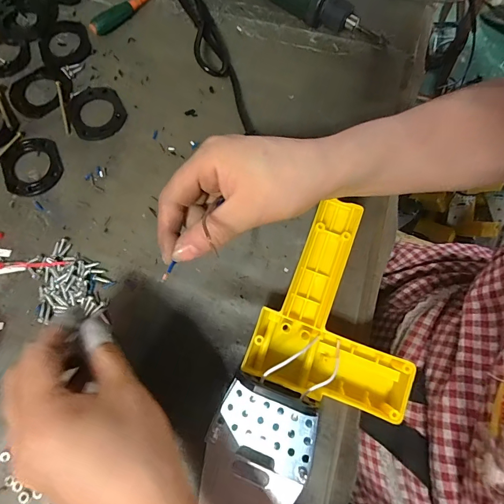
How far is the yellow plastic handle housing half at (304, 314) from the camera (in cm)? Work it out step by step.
Opposite edges: (360, 205), (292, 390)
Physical size ≈ 15.1 cm
Size in pixels = √((360 - 292)² + (390 - 205)²) = 197 px
Focal length ≈ 350 px
Depth = focal length · physical size / size in pixels = 350 · 15.1 / 197 = 26.8 cm
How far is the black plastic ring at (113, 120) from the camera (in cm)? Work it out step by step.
Opposite edges: (67, 113), (127, 113)
Physical size ≈ 5.9 cm
Size in pixels = 127 - 67 = 60 px
Depth = focal length · physical size / size in pixels = 350 · 5.9 / 60 = 34.4 cm
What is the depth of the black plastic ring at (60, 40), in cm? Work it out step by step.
Opposite edges: (38, 44), (91, 44)
Physical size ≈ 5.6 cm
Size in pixels = 91 - 38 = 53 px
Depth = focal length · physical size / size in pixels = 350 · 5.6 / 53 = 37.0 cm
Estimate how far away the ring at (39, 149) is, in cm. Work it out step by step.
Opposite edges: (0, 166), (63, 166)
Physical size ≈ 5.9 cm
Size in pixels = 63 - 0 = 63 px
Depth = focal length · physical size / size in pixels = 350 · 5.9 / 63 = 32.8 cm
